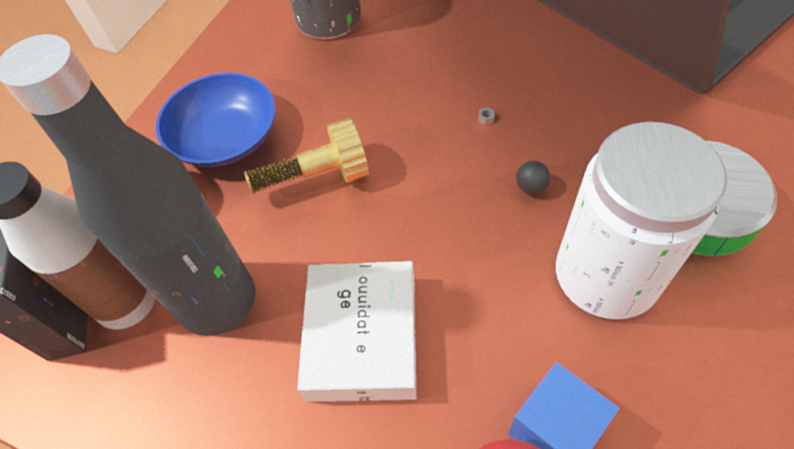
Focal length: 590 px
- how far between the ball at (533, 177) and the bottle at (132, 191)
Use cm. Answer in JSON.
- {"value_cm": 28.2}
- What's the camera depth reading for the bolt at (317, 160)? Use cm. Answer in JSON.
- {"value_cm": 46.2}
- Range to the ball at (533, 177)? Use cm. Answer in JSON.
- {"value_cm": 44.9}
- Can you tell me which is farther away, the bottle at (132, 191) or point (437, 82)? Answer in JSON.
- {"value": "point (437, 82)"}
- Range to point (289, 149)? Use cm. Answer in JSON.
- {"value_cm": 51.1}
